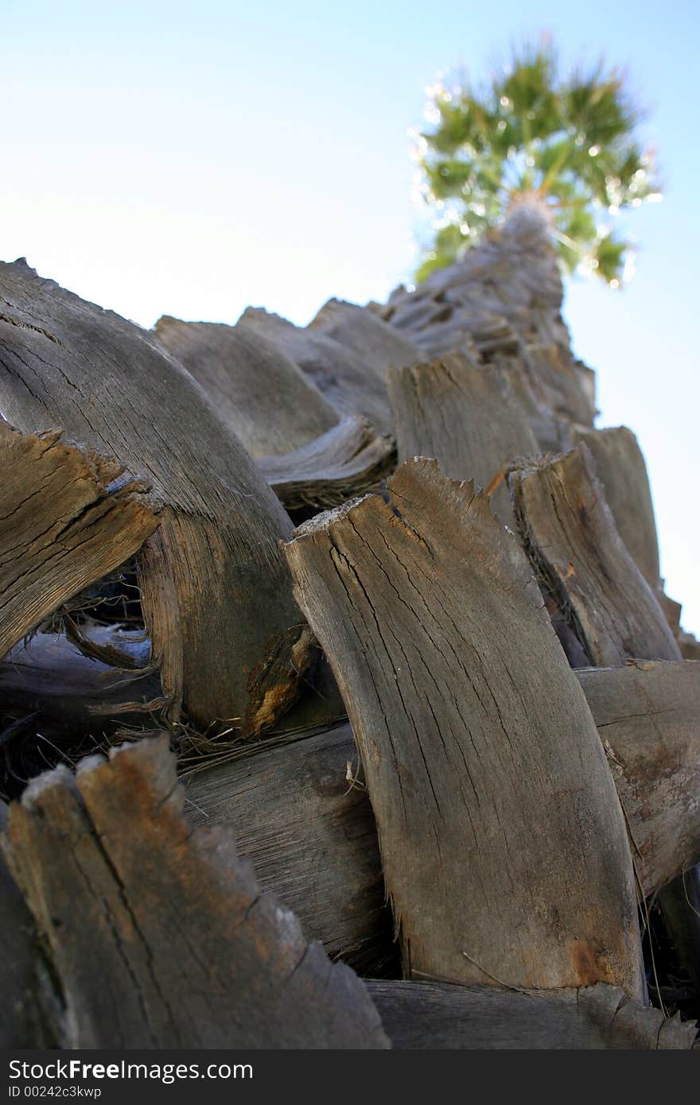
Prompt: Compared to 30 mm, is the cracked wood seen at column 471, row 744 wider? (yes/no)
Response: yes

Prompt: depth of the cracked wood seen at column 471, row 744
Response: 37.9 cm

